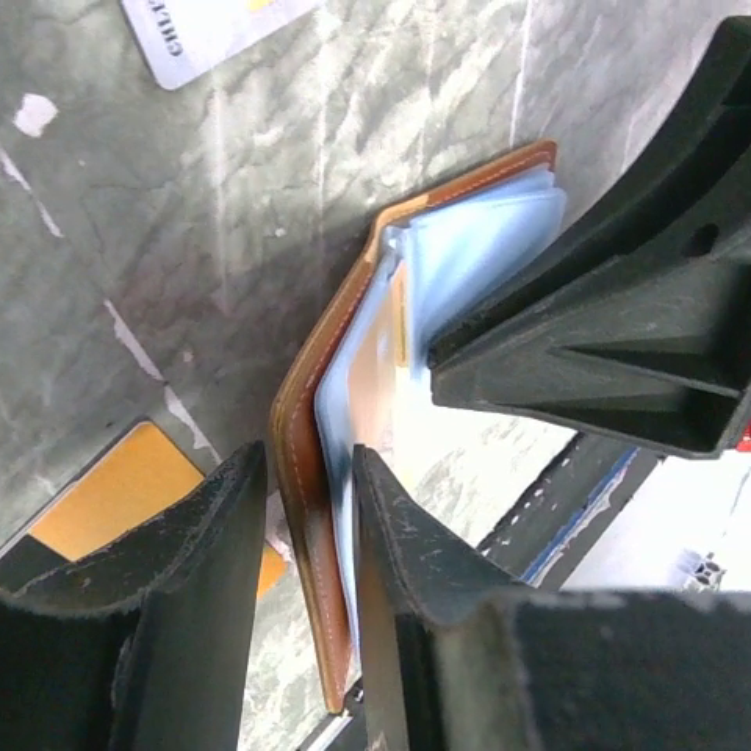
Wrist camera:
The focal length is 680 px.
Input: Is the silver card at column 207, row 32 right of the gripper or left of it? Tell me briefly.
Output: Left.
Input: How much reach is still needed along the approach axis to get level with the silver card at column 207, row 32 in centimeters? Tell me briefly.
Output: Approx. 4.9 cm.
